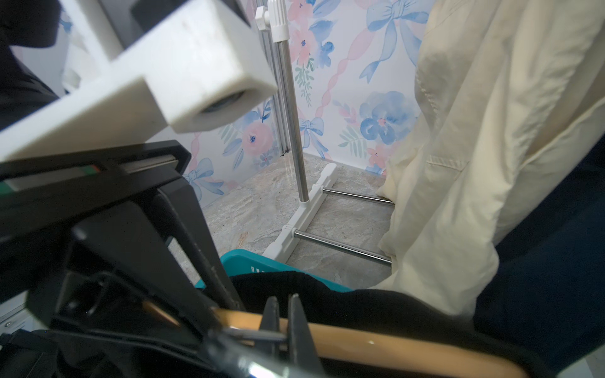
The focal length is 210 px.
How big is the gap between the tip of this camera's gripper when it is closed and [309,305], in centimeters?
9.3

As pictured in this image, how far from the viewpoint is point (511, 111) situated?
109 millimetres

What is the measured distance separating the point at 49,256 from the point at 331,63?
684mm

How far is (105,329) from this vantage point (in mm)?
89

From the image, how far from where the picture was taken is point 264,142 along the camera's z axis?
839 millimetres

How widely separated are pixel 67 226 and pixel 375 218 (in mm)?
525

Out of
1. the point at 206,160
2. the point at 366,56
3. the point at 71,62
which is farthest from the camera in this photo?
the point at 206,160

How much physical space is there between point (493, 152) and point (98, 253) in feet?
0.626

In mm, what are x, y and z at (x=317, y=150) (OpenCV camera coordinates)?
(106, -136, 807)

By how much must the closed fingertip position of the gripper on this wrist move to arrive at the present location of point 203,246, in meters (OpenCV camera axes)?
(-0.043, -0.024, 0.010)

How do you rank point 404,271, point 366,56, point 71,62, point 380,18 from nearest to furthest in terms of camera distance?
1. point 71,62
2. point 404,271
3. point 380,18
4. point 366,56

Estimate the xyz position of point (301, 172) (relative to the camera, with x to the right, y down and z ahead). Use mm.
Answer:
(26, -33, 462)

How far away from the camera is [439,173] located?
0.204 m

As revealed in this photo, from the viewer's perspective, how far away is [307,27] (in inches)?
24.10

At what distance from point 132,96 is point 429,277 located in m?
0.216

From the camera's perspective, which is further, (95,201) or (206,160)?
(206,160)

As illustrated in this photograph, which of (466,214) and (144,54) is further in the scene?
(466,214)

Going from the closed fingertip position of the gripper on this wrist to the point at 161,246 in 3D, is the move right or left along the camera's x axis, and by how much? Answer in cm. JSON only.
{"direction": "left", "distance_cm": 5.2}

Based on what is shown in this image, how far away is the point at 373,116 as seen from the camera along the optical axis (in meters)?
0.600

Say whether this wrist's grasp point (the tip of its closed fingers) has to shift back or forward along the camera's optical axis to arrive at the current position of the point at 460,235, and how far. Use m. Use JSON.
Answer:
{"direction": "forward", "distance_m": 0.044}

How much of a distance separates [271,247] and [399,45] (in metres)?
0.513

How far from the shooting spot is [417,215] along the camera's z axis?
0.824 feet

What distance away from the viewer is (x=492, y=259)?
0.434 ft

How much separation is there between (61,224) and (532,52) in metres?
0.202

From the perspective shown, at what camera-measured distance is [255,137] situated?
802mm

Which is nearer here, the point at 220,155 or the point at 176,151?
the point at 176,151

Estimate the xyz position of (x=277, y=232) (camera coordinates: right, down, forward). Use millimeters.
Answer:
(-31, 100, 521)
